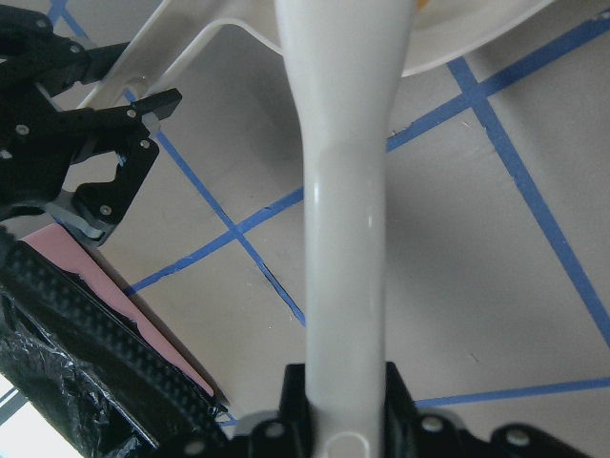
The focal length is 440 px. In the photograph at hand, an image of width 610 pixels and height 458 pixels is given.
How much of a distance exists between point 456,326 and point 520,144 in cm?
16.1

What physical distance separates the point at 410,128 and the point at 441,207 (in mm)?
61

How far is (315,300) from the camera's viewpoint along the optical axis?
0.403ft

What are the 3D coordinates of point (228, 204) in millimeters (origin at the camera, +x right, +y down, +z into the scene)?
(-70, -23, 399)

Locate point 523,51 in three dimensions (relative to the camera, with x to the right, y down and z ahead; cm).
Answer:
(11.9, -9.8, 24.1)

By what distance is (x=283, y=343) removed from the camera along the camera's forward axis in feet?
1.55

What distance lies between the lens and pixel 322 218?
121 mm

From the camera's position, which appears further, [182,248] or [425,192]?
[182,248]

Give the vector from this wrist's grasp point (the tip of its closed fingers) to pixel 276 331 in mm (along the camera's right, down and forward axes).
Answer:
(-43, 49, 306)

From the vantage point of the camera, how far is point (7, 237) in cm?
14.6

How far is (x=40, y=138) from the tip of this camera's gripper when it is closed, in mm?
160

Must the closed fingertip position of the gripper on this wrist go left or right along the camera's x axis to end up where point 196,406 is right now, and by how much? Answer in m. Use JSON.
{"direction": "left", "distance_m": 0.055}

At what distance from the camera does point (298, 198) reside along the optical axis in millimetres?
362

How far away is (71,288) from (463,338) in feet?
1.01

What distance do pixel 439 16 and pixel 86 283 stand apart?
47.1 cm

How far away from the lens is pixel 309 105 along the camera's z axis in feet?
0.40

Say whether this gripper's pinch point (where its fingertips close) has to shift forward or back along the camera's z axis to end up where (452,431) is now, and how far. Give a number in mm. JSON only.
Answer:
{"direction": "back", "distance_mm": 51}

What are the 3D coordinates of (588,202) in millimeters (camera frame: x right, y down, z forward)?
(171, -17, 268)

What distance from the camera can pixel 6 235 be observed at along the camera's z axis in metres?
0.15

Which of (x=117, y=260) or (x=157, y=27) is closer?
(x=157, y=27)

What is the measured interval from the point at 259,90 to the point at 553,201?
0.21 metres

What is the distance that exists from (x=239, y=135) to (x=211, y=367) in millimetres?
336

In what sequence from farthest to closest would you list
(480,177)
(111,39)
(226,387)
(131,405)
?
(226,387)
(131,405)
(111,39)
(480,177)

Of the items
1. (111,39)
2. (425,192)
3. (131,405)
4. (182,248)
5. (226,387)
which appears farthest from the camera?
(226,387)

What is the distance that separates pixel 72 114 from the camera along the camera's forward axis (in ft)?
0.66

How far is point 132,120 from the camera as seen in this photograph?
0.22 m

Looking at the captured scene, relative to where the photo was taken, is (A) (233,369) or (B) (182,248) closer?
(B) (182,248)
